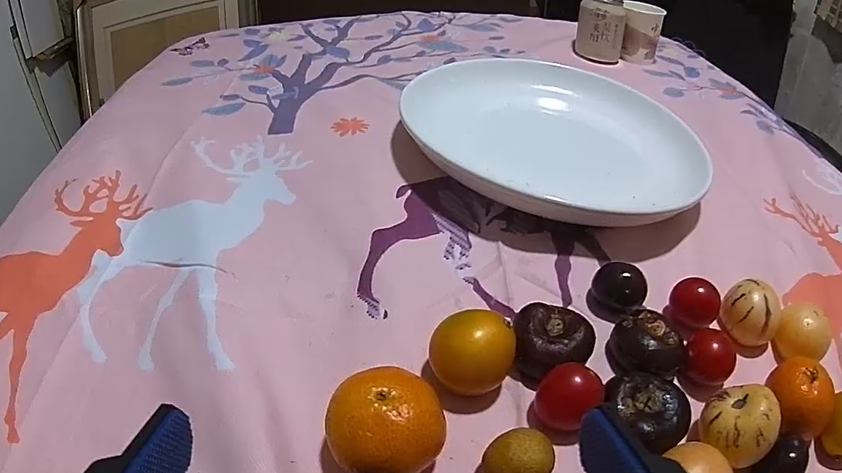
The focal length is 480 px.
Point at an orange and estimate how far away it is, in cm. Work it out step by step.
Location: (384, 425)
Endpoints: (327, 409), (444, 434)
Size in pixels = sqrt((444 - 327)^2 + (434 - 409)^2) = 120 px
Physical size ≈ 4.5 cm
Distance = focal length * physical size / size in pixels = 480 * 4.5 / 120 = 18.0 cm
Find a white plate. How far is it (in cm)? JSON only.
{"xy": [551, 140], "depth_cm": 36.8}
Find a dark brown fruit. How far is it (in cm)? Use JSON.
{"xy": [650, 404], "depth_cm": 18.1}
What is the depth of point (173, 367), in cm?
22.1
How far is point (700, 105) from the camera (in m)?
0.456
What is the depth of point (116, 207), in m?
0.321
